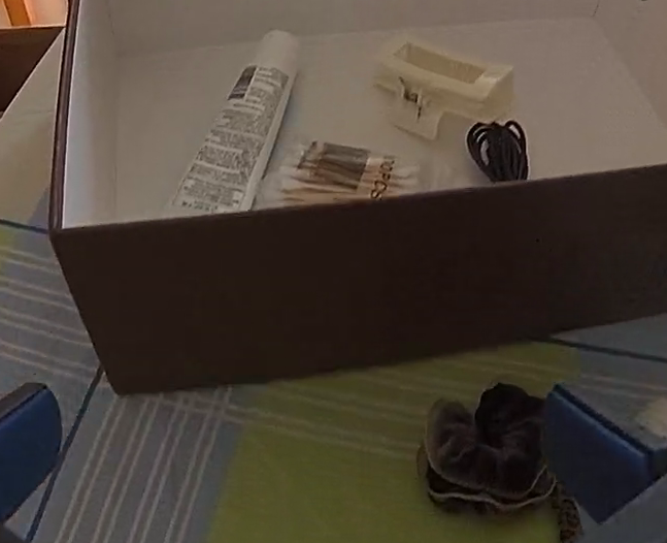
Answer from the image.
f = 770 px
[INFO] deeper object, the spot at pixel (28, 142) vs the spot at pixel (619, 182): the spot at pixel (28, 142)
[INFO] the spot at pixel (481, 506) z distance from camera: 0.30 m
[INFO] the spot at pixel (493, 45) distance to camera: 0.50 m
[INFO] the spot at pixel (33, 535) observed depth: 0.30 m
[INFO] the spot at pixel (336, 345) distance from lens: 0.33 m
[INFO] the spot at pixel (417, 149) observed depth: 0.44 m
